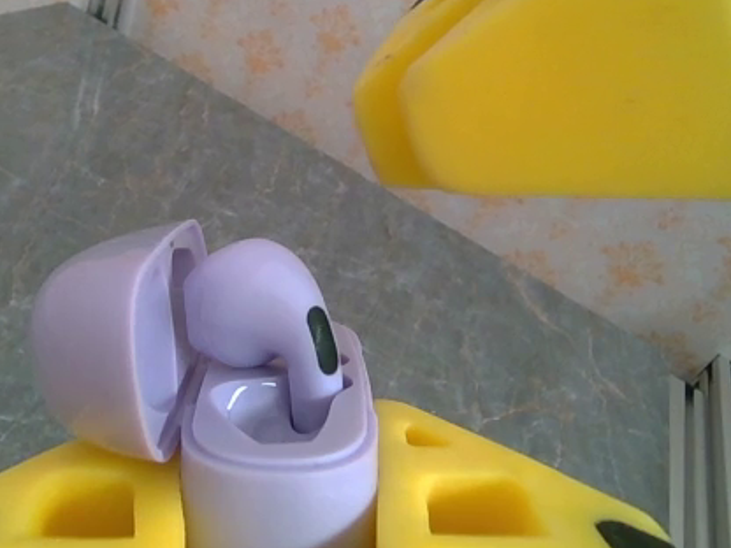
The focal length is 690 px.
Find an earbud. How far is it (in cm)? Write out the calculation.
Position in the image: (252, 297)
Opposite edges: (200, 265), (341, 379)
Apparent span = √((341 - 200)² + (379 - 265)²) = 181 px
Real span ≈ 2.1 cm
Distance = focal length × real span / apparent span = 690 × 2.1 / 181 = 8.0 cm
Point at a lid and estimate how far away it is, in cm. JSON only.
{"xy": [115, 359], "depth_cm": 6.4}
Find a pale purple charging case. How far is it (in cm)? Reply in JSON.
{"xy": [278, 501], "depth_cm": 6.2}
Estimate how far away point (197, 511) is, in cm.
6.5
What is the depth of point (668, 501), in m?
0.456
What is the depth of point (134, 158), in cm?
57.3
